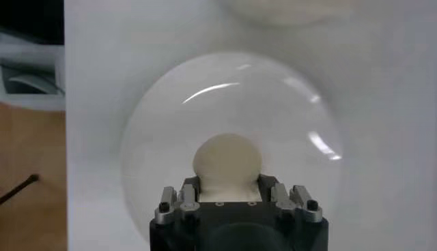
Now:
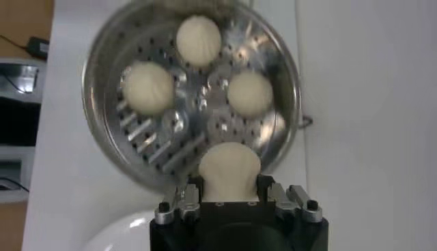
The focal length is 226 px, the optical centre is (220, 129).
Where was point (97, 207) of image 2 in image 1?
[154, 56]
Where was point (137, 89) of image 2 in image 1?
out of view
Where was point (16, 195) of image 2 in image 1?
[53, 101]
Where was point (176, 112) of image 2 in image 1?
out of view
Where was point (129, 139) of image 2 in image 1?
out of view
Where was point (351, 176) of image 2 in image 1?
out of view
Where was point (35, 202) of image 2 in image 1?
[72, 43]
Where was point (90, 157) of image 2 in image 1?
out of view
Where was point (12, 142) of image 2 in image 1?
[41, 38]
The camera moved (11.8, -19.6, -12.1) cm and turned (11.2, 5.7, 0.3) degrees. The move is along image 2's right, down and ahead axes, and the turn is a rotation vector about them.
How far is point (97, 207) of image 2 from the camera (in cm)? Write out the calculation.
In image 1: (154, 56)
Lens distortion: small
Corrected for the turn = (154, 56) rotated by (-11.2, -5.7, -0.3) degrees = (132, 101)
Disparity in y = 101 - 207 = -106 px
Pixels from centre = 101 - 129 = -28 px
Depth = (focal length · move down - pixels from centre · move ahead) / disparity = (226 · (-19.6) - (-28) · (-12.1)) / (-106) = (-4429.6 - 338.8) / (-106) = -4768.4 / (-106) = 45.0 cm
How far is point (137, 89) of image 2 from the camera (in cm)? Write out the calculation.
In image 1: out of view, so can't triangulate
Depth ≈ 31.3 cm
